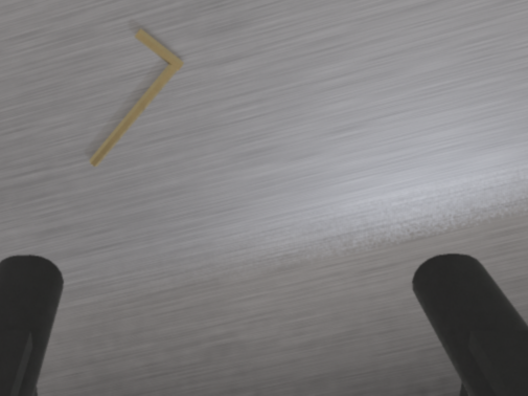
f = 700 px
Is the hex key left or right of the robot hand? left
distance left right from fingers to the spot at pixel (496, 50)? (in millimetres) right by 175
How far should the hand move laterally to line up with the spot at pixel (504, 83)? (in millimetres) right by 183
How far away along the pointing direction is the hex key from the gripper fingertips? (in millimetres) Digits only. 290
What forward advance puts the fingertips level with the spot at pixel (496, 50)? (in millimetres) Digits only. 292
